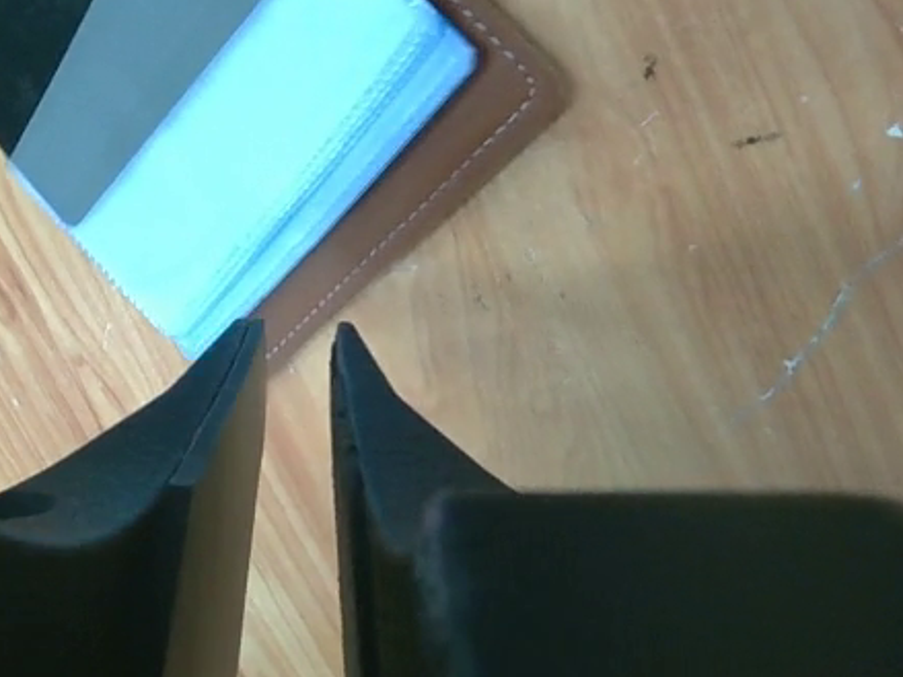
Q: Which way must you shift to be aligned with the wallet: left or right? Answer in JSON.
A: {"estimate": "right"}
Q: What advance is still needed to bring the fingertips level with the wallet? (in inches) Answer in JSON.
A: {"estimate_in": 1.0}
